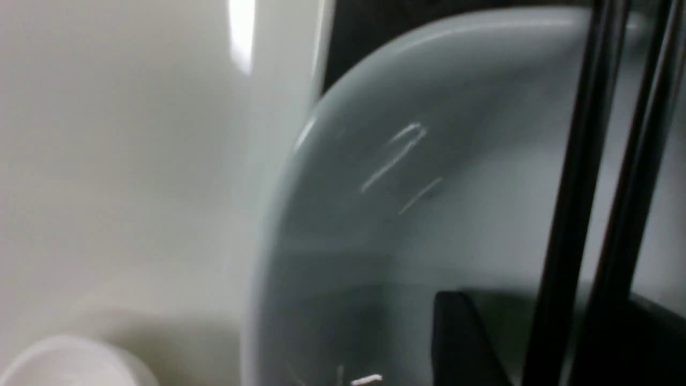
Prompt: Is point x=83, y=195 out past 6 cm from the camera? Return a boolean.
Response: True

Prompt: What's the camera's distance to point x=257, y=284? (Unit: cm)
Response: 11.2

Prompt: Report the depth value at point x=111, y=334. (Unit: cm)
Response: 13.3

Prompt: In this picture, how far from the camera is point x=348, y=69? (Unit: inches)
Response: 4.2

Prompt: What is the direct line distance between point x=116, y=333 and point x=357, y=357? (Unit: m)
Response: 0.067

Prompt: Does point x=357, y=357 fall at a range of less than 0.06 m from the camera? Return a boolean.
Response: False

